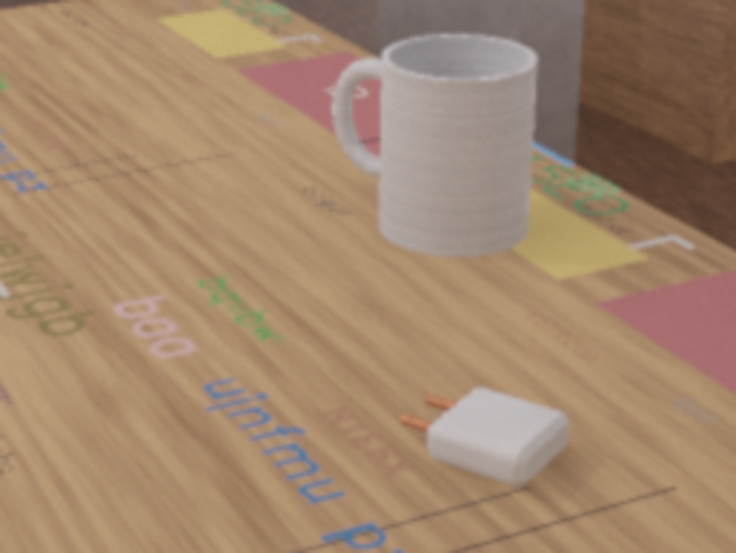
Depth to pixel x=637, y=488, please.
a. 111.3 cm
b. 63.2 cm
b
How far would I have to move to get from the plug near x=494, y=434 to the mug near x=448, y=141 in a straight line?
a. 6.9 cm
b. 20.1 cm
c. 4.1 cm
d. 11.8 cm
b
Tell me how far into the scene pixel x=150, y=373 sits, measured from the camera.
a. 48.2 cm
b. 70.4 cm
b
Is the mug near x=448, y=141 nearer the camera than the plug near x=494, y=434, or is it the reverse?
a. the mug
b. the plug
b
